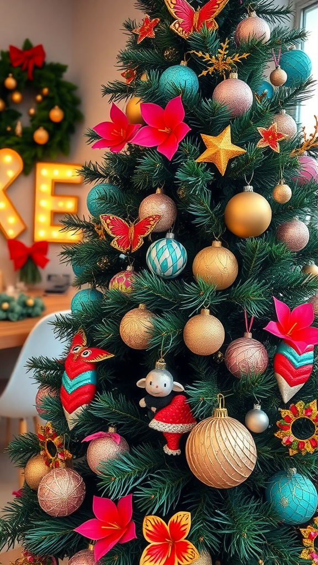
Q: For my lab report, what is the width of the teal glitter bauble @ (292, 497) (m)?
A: 0.085
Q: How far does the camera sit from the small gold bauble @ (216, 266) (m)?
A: 1.025
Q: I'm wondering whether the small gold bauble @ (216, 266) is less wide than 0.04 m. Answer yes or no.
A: no
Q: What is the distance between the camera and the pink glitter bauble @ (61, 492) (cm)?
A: 108.2
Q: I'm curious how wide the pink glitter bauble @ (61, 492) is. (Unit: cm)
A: 7.5
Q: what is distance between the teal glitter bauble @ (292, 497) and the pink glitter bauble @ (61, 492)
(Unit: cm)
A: 35.8
